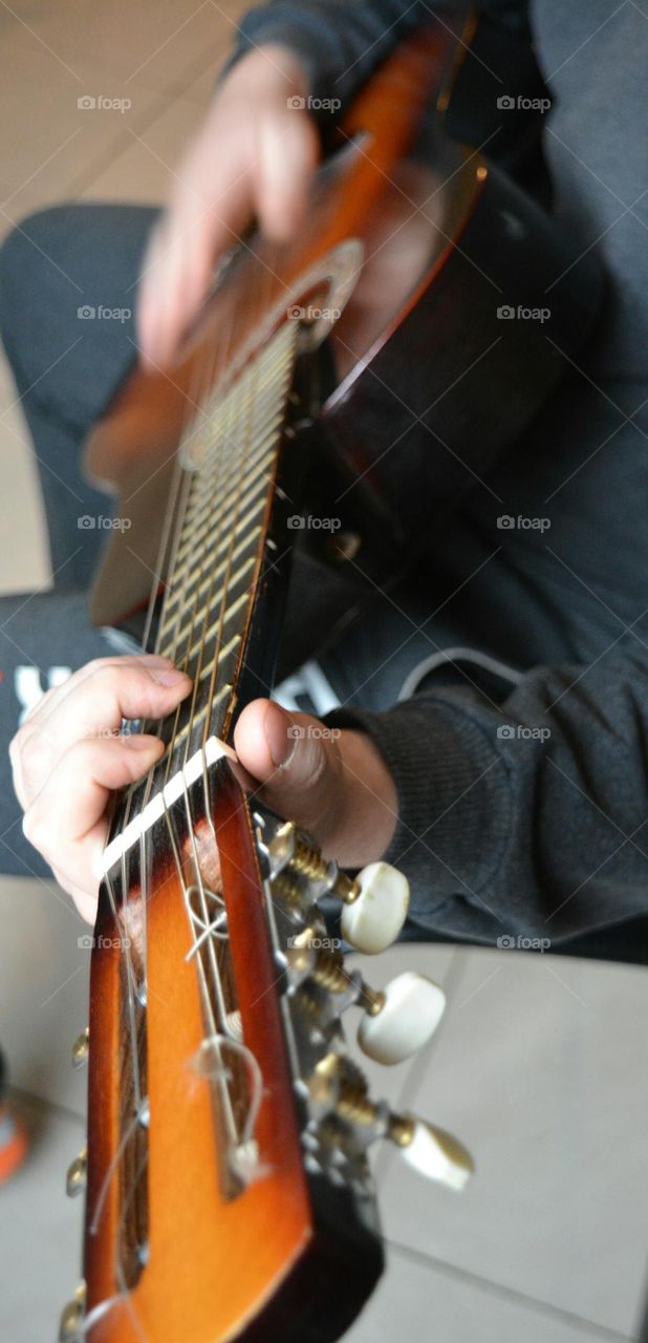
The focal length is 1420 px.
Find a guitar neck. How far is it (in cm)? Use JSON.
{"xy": [214, 571], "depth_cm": 57.5}
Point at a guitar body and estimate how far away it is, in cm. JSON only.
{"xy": [385, 334], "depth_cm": 62.7}
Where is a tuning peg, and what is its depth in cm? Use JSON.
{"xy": [383, 1123], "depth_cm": 34.8}
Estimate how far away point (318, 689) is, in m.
0.689
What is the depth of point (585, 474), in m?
0.694
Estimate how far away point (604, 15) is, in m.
0.701
